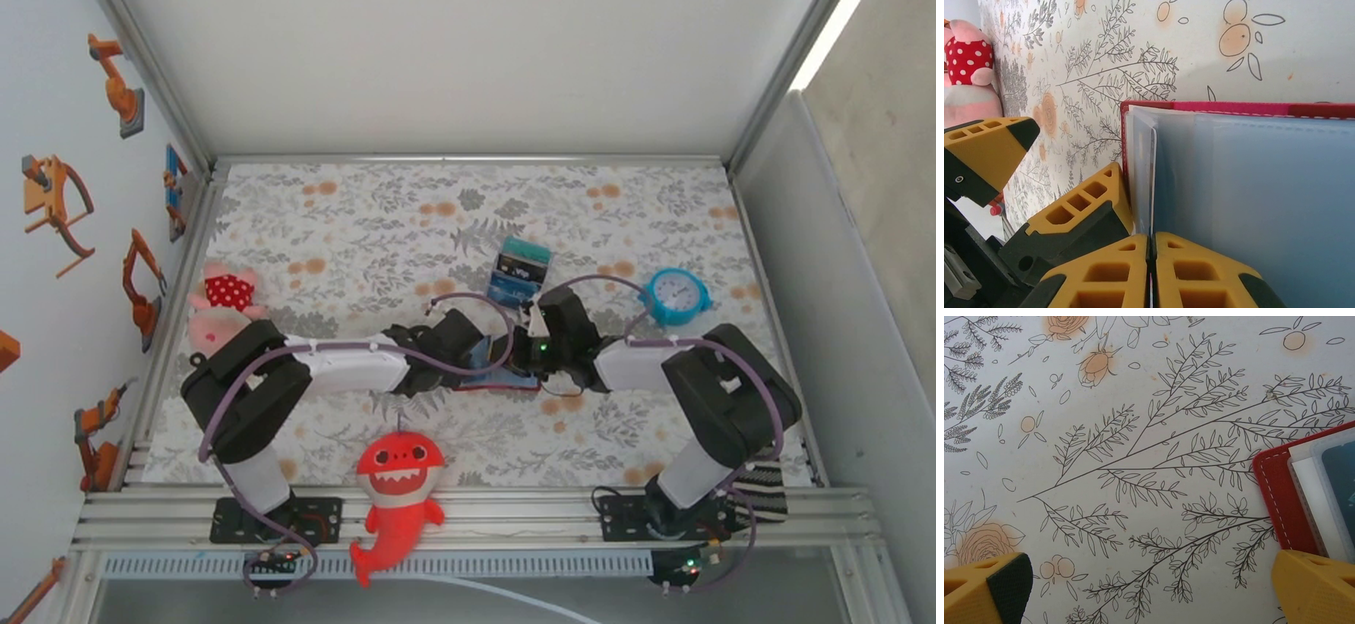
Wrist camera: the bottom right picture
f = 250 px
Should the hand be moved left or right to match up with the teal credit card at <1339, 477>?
right
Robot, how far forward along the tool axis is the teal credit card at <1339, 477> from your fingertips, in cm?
0.8 centimetres
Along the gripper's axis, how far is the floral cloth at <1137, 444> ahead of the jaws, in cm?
4.2 centimetres
